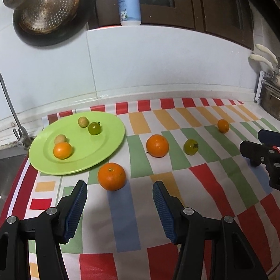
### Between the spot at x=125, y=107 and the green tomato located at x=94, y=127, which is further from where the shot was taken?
The spot at x=125, y=107

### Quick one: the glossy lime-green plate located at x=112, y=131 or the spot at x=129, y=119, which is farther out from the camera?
The spot at x=129, y=119

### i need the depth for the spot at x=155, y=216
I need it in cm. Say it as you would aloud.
Seventeen centimetres

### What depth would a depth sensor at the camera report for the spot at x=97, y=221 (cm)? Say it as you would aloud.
Sixteen centimetres

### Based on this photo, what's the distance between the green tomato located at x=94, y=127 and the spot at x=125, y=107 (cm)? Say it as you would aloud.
Fourteen centimetres

